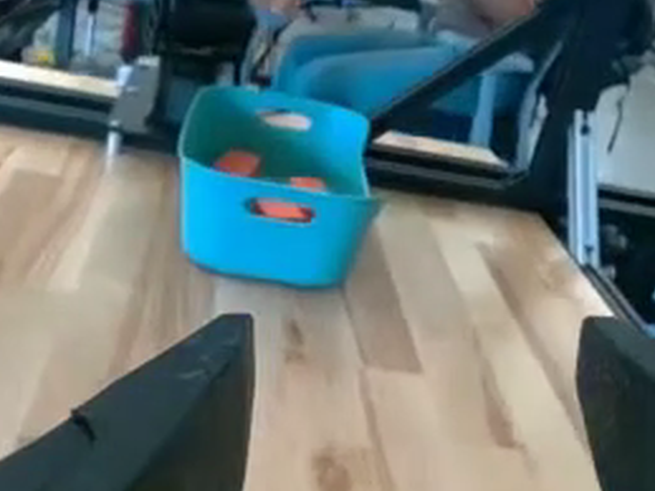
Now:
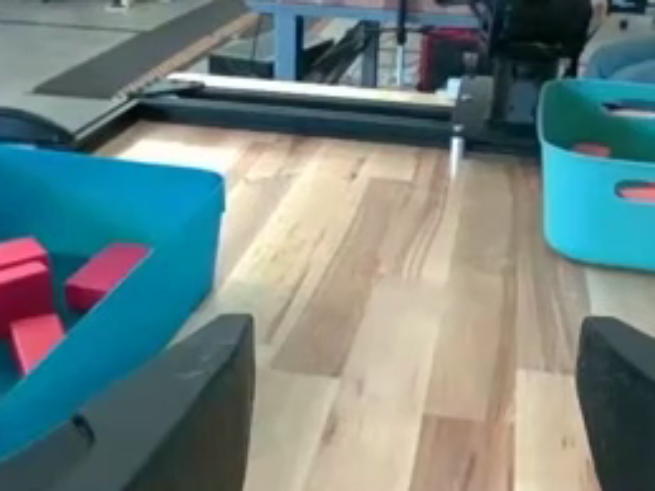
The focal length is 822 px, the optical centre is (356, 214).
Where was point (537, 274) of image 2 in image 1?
[168, 284]
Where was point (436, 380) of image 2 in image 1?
[40, 400]
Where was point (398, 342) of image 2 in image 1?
[7, 357]
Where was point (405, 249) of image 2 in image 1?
[36, 253]
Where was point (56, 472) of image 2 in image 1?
on the gripper
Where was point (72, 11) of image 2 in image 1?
out of view
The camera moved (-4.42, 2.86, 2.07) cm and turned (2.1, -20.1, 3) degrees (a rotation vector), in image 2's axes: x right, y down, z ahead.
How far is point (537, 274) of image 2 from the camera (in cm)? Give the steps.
In image 1: (168, 284)
Lens distortion: small
Corrected for the turn = (168, 284) rotated by (-2.1, 20.1, -3) degrees = (465, 315)
Disparity in x = 465 - 537 = -72 px
Pixels from centre = 465 - 356 = 109 px
Depth = (focal length * move right - pixels from centre * move ahead) / disparity = (822 * (-4.42) - 109 * 2.07) / (-72) = (-3633.24 - 225.63) / (-72) = -3858.87 / (-72) = 53.6 cm
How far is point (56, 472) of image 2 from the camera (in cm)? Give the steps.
In image 1: it moves with the camera, so can't triangulate
Estimated depth ~ 6.4 cm
